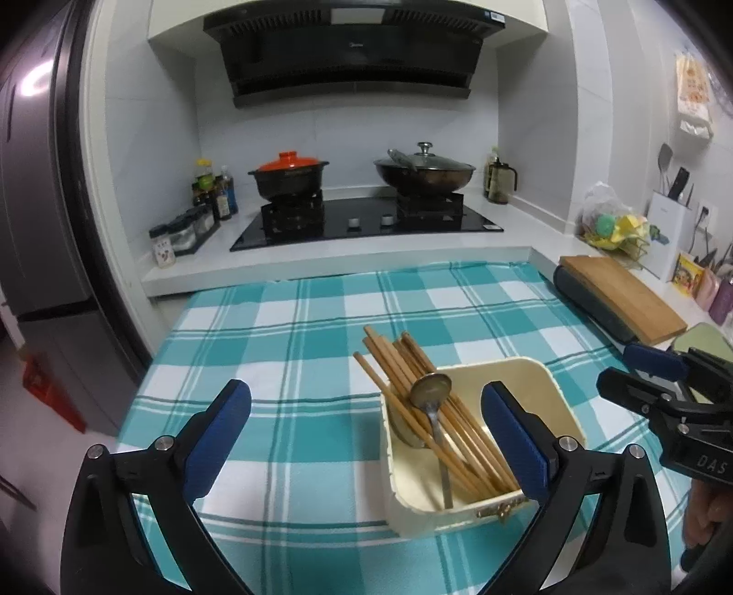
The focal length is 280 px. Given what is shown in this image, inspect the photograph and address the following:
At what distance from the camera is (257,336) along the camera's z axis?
18.47 inches

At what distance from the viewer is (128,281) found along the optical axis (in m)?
0.513

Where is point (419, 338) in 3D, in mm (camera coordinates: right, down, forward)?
(89, 57, 449)

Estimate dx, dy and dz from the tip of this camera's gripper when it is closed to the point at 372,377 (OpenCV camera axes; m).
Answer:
(0.007, 0.024, 0.088)

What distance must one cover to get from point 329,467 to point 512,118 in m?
1.246

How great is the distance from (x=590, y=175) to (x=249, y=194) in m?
1.248

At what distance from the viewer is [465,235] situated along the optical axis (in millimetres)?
688

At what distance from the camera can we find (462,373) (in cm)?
23.9

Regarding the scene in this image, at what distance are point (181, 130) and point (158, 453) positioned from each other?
1079mm

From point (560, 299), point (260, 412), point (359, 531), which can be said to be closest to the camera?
point (359, 531)

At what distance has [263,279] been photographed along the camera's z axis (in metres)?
0.609

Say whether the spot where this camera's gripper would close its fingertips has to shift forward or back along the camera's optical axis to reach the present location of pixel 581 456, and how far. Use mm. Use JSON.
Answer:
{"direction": "back", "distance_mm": 75}

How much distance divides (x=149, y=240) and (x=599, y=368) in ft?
3.469

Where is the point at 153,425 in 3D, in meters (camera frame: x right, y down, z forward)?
(-0.306, 0.178, 0.298)

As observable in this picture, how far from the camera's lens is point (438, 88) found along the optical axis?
80.0cm

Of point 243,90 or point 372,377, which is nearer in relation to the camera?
point 372,377

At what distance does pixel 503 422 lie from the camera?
88 millimetres

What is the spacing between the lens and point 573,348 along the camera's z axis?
1.288 ft

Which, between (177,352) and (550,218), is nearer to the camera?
(177,352)

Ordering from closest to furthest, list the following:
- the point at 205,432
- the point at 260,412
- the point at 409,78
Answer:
the point at 205,432 < the point at 260,412 < the point at 409,78

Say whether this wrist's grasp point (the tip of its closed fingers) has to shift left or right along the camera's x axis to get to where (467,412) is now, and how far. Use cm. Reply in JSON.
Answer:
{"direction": "right", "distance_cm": 9.1}

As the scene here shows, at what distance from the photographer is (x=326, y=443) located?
11.91 inches

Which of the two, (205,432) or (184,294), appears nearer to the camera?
(205,432)

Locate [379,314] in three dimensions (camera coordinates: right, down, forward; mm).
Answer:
(28, 19, 506)

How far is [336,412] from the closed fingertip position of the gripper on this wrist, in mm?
236

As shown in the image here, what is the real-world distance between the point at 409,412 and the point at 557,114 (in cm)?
98.2

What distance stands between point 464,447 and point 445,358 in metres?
0.206
